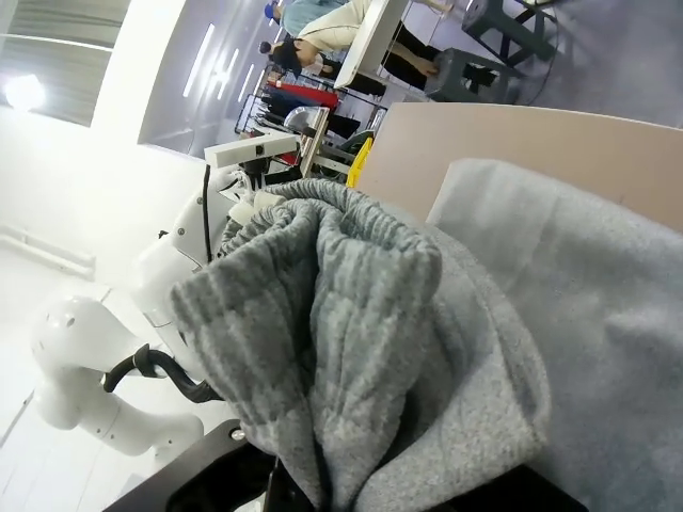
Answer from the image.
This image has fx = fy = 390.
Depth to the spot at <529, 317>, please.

about 209 mm

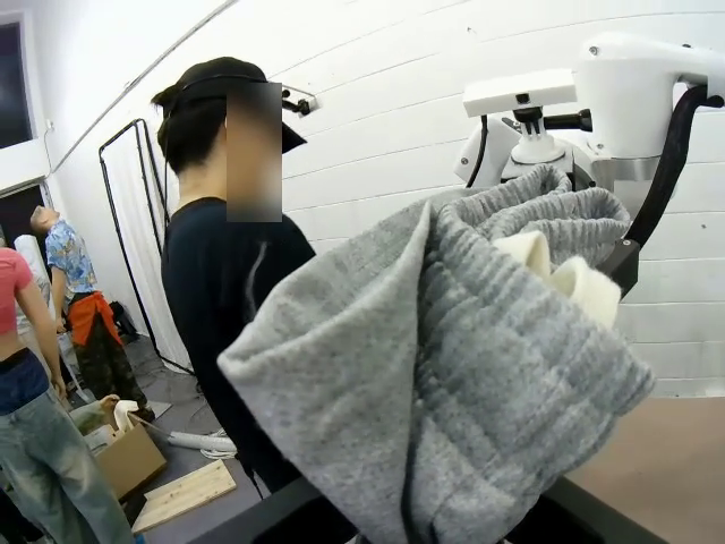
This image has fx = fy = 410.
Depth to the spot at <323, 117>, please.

about 1920 mm

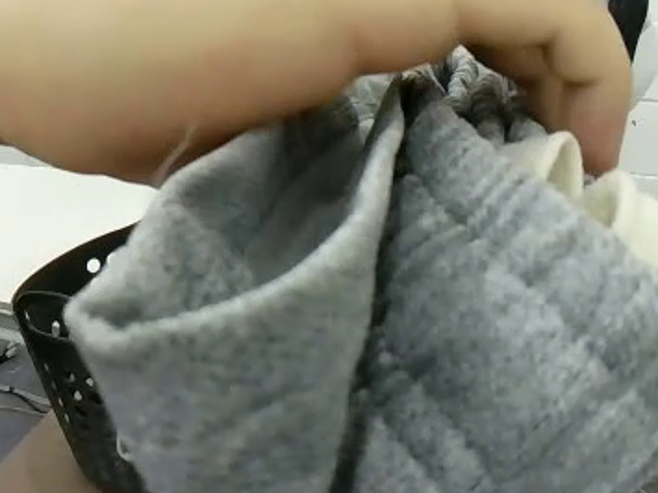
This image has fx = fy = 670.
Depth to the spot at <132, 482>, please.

about 552 mm

